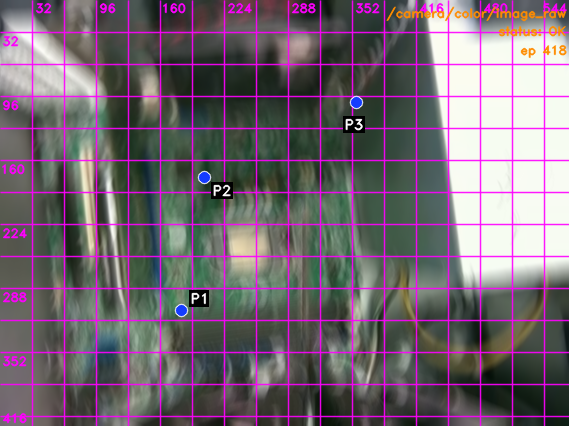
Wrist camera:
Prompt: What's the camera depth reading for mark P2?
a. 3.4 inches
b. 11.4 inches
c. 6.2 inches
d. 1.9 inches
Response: b

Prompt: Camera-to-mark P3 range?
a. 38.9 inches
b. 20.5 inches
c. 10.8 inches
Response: c

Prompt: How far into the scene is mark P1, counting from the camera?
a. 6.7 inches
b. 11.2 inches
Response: b

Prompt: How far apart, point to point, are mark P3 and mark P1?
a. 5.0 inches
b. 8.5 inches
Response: b

